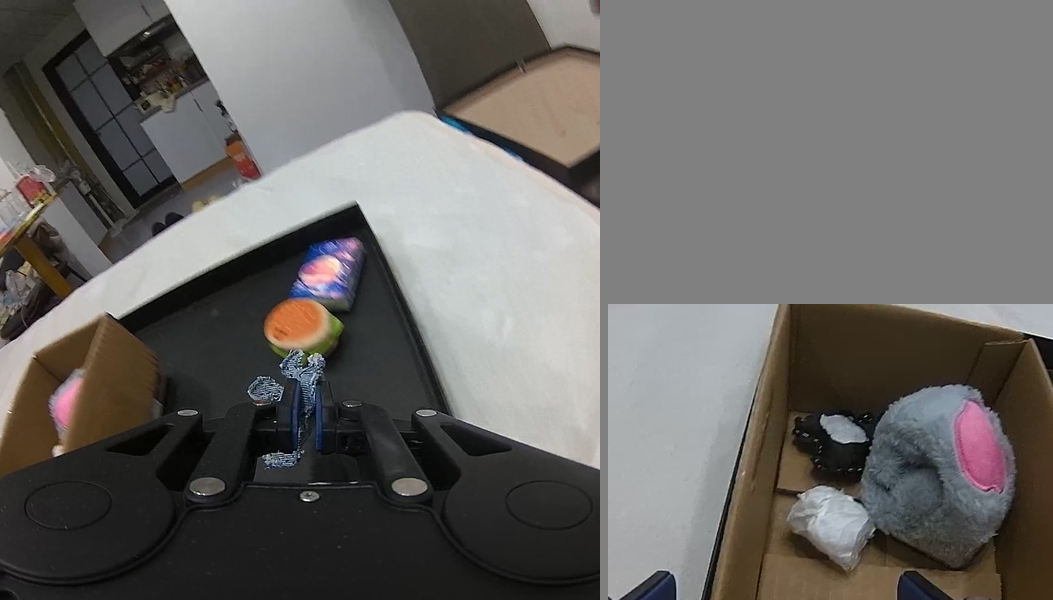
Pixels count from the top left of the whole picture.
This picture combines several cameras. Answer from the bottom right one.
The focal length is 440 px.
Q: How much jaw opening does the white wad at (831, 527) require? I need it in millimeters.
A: I'd say 40 millimeters.
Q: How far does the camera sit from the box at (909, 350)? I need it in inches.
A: The depth is 9 inches.
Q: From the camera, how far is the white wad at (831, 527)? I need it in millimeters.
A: Close to 197 millimeters.
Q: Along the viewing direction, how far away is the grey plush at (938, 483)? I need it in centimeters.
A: 18 centimeters or so.
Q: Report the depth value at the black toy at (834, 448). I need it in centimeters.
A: The camera is 24 centimeters from the black toy at (834, 448).
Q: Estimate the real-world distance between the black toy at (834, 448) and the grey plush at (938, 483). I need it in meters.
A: The distance is about 0.07 meters.
